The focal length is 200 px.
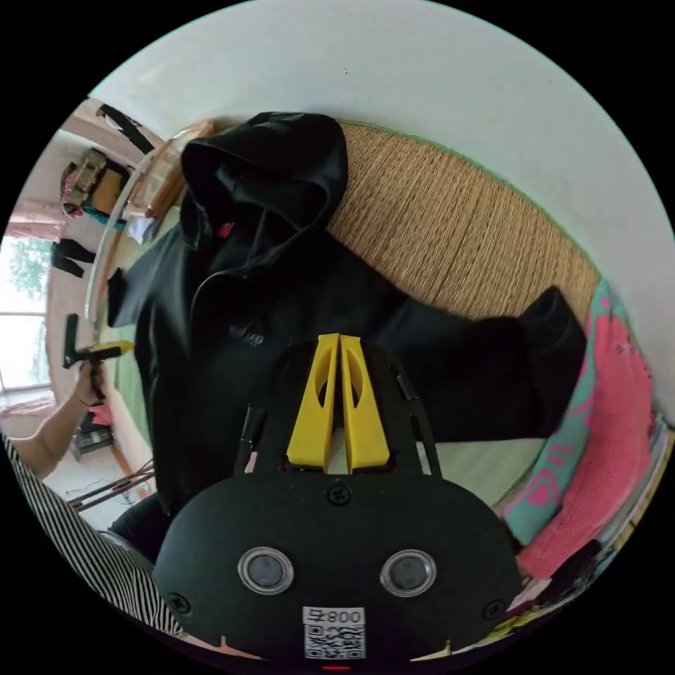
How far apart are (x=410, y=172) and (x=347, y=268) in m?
0.179

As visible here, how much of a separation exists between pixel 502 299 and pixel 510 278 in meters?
0.033

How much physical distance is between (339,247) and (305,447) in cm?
24.3

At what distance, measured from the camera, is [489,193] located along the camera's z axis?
0.614ft

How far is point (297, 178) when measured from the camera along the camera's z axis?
0.706ft

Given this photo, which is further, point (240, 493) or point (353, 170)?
point (353, 170)

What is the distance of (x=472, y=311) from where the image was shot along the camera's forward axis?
21.7 centimetres

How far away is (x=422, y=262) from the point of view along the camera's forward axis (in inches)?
8.81

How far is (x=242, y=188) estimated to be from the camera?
206 mm

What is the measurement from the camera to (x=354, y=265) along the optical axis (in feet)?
0.786

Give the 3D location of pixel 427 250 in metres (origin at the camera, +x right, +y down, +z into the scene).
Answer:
(0.110, -0.119, 0.220)

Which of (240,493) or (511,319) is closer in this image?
(240,493)

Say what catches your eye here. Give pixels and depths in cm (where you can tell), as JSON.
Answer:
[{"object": "woven straw mat", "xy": [457, 225], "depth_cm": 20.6}, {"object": "sleeve", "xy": [491, 366]}, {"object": "jacket", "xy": [231, 309]}]

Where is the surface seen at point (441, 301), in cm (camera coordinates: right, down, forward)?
(12.6, -5.3, 22.6)

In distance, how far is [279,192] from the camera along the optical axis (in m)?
0.207

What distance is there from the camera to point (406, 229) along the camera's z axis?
222 mm

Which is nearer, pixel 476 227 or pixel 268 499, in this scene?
pixel 268 499

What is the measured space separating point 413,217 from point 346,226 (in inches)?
3.56
